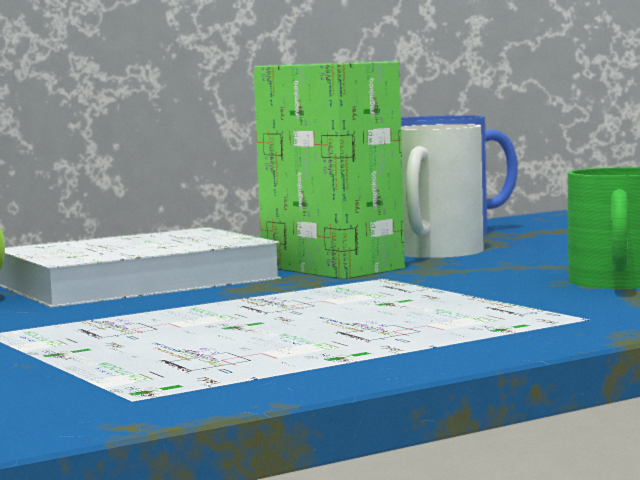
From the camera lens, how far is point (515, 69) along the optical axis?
4.39 m

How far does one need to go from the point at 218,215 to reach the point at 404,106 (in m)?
0.76

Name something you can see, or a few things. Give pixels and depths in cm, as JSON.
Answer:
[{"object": "box", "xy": [331, 167], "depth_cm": 97.2}, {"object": "mug", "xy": [442, 190], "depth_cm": 106.1}]

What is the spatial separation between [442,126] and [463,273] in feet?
0.61

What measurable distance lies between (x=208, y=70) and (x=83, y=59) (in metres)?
0.46

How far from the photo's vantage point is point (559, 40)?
4344 millimetres

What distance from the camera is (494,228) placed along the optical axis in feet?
4.06

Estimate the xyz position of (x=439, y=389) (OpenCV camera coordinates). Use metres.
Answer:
(0.059, 0.073, 0.656)

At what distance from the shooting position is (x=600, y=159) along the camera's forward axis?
4.37m

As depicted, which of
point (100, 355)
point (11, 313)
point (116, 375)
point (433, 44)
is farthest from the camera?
point (433, 44)

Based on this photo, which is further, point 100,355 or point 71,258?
point 71,258

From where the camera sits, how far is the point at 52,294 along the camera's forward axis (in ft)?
2.96

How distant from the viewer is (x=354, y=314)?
838 mm

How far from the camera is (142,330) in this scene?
0.81 meters

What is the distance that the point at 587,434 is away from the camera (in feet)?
9.80

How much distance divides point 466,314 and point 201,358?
18.4 cm

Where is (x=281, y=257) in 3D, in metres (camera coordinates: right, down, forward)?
(-0.030, 0.013, 1.028)

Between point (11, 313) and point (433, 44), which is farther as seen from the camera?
point (433, 44)
